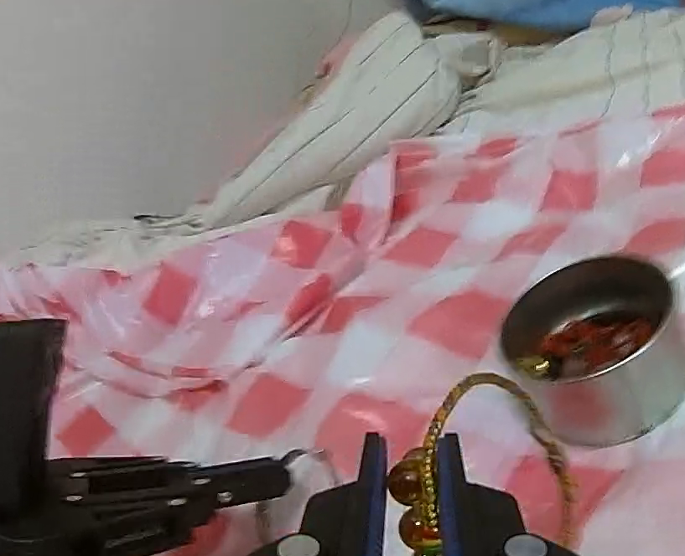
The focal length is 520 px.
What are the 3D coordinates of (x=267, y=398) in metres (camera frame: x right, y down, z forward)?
(-0.056, 0.086, 0.364)

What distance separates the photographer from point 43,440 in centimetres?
18.0

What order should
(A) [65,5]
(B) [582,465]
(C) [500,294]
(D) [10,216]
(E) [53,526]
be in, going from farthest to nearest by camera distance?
(A) [65,5] → (D) [10,216] → (C) [500,294] → (B) [582,465] → (E) [53,526]

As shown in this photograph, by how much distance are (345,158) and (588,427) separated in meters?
0.58

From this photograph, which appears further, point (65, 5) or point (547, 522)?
point (65, 5)

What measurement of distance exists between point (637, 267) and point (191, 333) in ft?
1.35

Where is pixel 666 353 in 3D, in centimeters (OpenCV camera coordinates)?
(14.5, 3.2, 19.8)

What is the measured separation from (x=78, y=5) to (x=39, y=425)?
0.95 metres

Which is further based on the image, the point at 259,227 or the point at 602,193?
the point at 259,227

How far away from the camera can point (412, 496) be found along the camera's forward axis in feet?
0.42

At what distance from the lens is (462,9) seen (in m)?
0.89

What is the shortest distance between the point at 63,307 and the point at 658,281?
22.76 inches

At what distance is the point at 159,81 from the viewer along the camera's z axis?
90.6 cm

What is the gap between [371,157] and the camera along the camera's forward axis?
2.428 feet

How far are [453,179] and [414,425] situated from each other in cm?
36.5

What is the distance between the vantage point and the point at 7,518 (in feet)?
0.52

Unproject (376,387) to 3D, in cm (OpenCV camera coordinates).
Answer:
(2.0, 6.6, 30.7)

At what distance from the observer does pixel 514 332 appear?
26.8 cm

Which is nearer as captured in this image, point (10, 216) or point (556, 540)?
point (556, 540)

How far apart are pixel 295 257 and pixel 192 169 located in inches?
18.59

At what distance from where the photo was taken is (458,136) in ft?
2.04

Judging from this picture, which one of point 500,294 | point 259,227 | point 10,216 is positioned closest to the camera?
point 500,294

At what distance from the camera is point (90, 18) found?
2.685 ft
